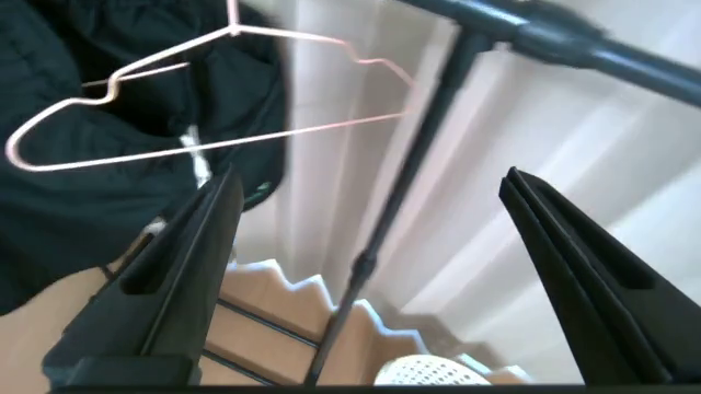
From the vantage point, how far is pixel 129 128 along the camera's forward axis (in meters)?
0.44

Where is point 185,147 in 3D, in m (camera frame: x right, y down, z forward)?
(-0.242, -0.078, 0.525)

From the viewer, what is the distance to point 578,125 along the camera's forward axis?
0.52 meters

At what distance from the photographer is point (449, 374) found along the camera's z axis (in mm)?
1044

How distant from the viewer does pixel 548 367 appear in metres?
1.17

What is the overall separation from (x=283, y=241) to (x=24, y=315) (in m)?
0.89

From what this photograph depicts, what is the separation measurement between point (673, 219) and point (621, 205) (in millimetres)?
81

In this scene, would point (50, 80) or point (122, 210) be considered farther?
point (122, 210)

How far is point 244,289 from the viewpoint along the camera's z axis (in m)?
1.34

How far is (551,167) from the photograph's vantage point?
0.60m

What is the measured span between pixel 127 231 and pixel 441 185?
2.070ft

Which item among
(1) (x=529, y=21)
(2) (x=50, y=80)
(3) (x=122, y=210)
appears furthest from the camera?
(3) (x=122, y=210)

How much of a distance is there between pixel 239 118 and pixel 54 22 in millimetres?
251

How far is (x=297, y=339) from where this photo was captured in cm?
126.0

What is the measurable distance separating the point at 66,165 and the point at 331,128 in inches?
18.11

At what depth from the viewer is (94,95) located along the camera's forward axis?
0.42m

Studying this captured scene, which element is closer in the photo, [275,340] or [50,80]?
[50,80]

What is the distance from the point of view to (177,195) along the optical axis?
622 millimetres

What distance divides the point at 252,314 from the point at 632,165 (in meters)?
1.16

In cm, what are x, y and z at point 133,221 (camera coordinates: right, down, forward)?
(-38.7, 4.0, 63.4)

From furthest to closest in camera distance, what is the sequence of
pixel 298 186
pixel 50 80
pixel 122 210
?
pixel 298 186 → pixel 122 210 → pixel 50 80

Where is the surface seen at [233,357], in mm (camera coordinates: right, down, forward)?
(-386, 532, 1190)

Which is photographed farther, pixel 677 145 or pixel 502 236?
pixel 502 236
